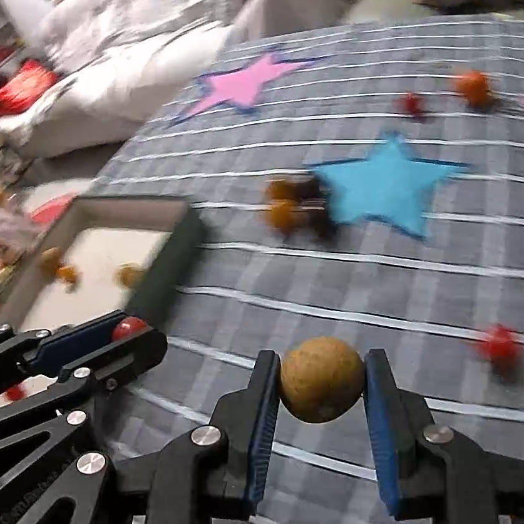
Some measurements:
Side to side, the width of the tan round fruit at [323, 370] is about 1 in.
In this photo, of the tan round fruit at [323, 370] and the red tomato at [128, 325], the more distant one is the red tomato.
